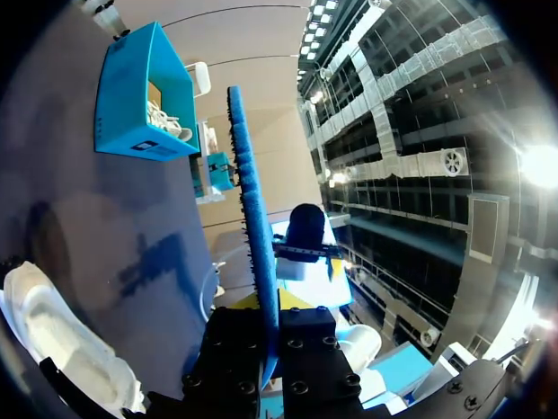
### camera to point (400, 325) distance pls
Approx. 160.9 inches

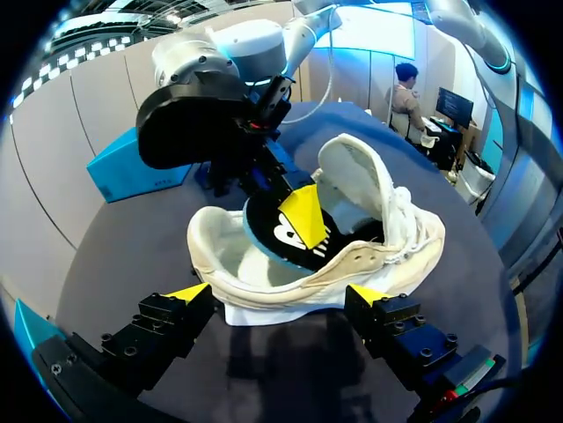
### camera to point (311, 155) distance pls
Approx. 15.9 inches

